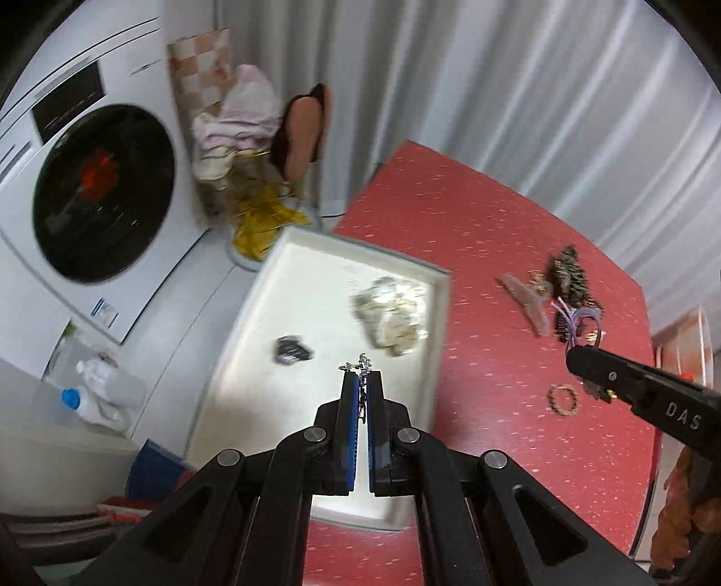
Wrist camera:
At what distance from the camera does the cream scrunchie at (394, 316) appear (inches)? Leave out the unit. 10.6
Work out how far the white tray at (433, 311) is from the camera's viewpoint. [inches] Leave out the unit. 12.8
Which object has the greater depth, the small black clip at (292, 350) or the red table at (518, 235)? red table
